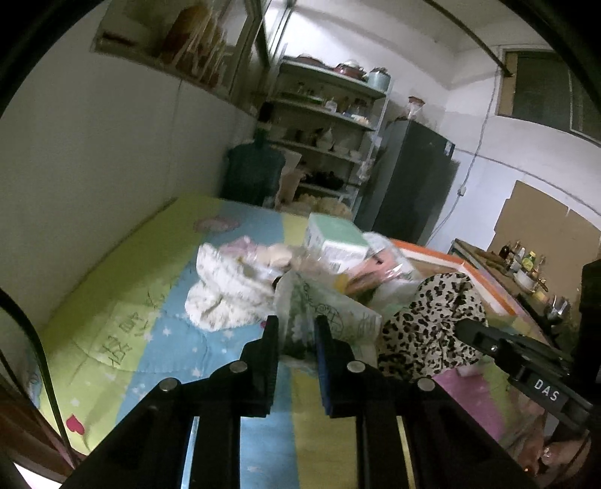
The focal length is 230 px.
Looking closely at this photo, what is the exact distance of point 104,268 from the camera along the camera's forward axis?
0.691 ft

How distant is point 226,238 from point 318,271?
0.184 metres

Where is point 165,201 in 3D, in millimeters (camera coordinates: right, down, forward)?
(-278, -128, 414)

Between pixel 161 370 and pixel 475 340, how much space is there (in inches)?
9.59

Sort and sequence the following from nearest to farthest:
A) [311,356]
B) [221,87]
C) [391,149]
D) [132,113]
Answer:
[311,356] < [132,113] < [221,87] < [391,149]

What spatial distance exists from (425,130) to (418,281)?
1.939 meters

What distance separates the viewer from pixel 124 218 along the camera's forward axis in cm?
26.6

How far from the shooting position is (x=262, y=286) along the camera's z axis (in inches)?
6.84

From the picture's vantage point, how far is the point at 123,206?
25.7cm

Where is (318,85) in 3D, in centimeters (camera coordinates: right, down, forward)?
(19.3, -170.5, 173.7)

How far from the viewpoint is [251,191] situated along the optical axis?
38.54 inches

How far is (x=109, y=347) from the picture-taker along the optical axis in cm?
13.8

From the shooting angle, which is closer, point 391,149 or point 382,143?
point 391,149

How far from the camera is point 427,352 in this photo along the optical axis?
149 mm

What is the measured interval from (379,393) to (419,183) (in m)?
2.197

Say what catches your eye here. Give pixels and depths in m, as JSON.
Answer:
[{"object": "white fluffy garment", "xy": [222, 290], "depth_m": 0.168}, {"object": "colourful bedspread", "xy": [150, 320], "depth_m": 0.180}]

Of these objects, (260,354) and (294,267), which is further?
(294,267)

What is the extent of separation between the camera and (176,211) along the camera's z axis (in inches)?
15.21
